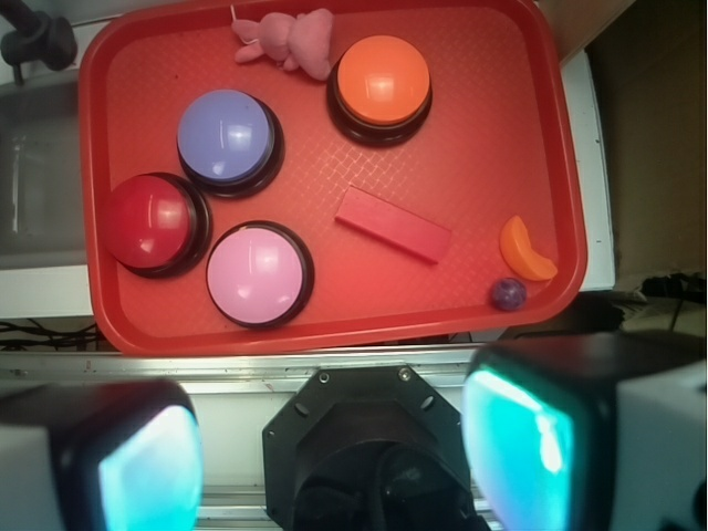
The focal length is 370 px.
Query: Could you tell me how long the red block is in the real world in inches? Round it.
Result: 4
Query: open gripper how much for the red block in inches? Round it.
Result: 1
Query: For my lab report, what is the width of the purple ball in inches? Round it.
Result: 1
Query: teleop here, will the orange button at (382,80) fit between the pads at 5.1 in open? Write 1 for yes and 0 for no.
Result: 1
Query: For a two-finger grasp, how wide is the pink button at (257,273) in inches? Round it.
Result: 3
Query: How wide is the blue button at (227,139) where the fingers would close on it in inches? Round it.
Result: 3
